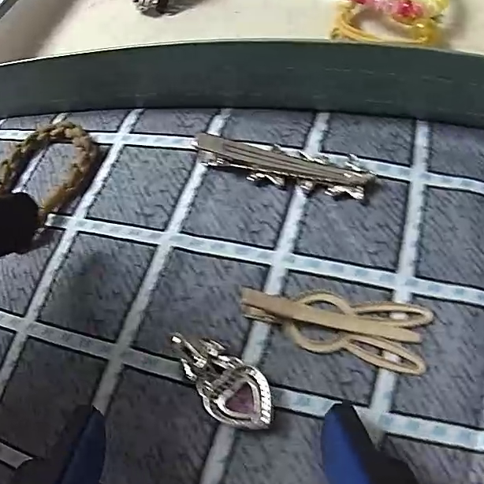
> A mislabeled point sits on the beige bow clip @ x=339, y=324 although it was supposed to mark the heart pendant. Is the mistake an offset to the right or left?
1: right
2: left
1
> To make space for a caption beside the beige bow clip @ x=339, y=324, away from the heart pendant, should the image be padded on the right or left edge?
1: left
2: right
2
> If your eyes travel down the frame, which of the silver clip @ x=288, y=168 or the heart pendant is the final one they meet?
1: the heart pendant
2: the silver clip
1
